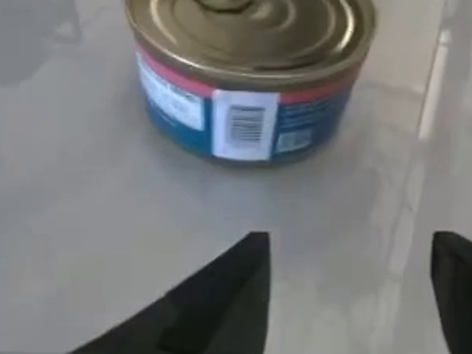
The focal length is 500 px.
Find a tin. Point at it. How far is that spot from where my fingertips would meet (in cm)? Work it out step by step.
Where the fingertips would meet: at (353, 253), depth ~ 11.0 cm
Tin: at (249, 45), depth ~ 15.5 cm
Forward = object depth - fingertip depth = 15.5 - 11.0 = 4.5 cm
Right of the fingertips ~ -2.8 cm
Down from the fingertips ~ -5.7 cm
Straight-line distance = sqrt(forward**2 + right**2 + down**2) = sqrt(4.5**2 + (-2.8)**2 + (-5.7)**2) = 7.8 cm
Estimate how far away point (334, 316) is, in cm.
15.0
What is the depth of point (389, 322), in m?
0.15
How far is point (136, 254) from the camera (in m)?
0.15
